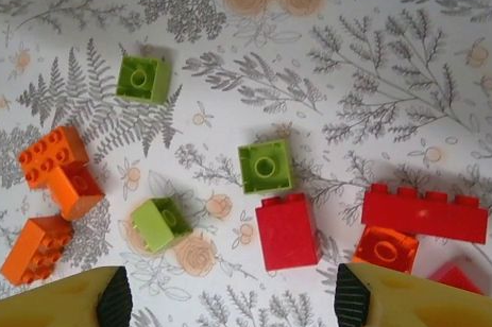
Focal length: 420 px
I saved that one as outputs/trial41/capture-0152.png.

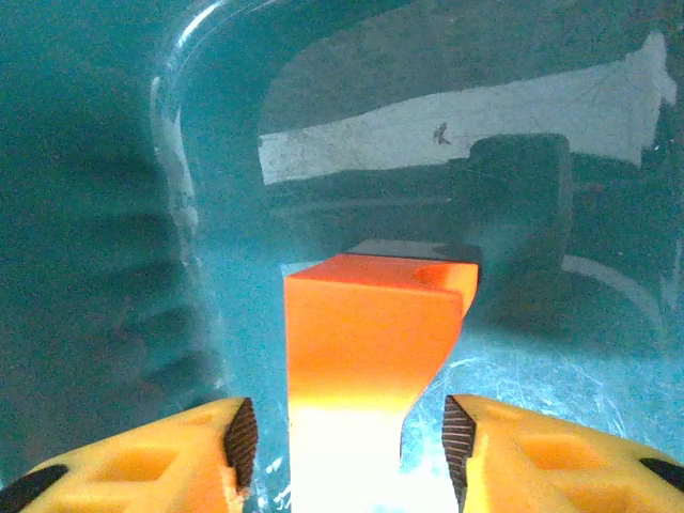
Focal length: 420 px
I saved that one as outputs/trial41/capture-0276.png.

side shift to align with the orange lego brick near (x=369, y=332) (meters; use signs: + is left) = -0.004
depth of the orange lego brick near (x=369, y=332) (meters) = 0.083
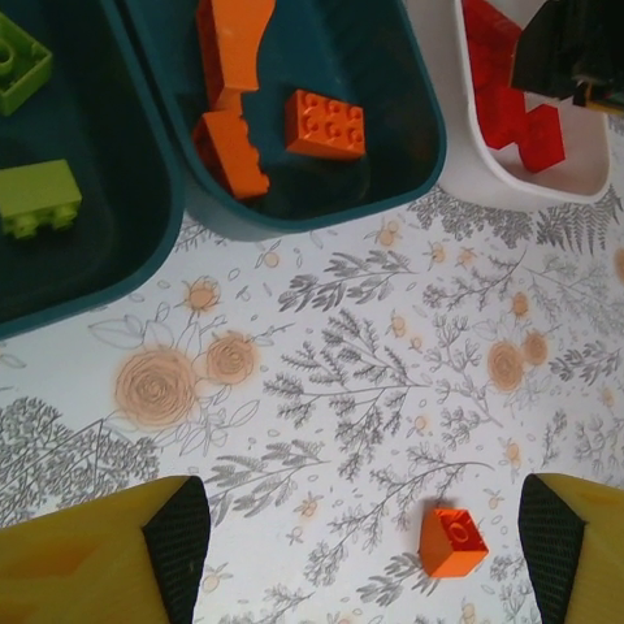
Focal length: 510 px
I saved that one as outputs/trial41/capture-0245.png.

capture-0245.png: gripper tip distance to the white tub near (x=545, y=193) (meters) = 0.312
